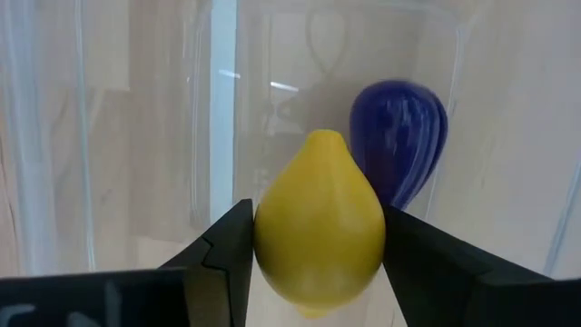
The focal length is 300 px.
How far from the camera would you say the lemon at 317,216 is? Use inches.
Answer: about 3.4 inches
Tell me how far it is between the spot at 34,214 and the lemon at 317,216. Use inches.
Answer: about 7.0 inches
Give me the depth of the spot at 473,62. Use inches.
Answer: about 5.1 inches
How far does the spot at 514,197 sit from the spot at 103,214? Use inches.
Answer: about 8.3 inches
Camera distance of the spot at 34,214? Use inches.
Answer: about 6.7 inches
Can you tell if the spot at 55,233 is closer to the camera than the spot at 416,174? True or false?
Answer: false
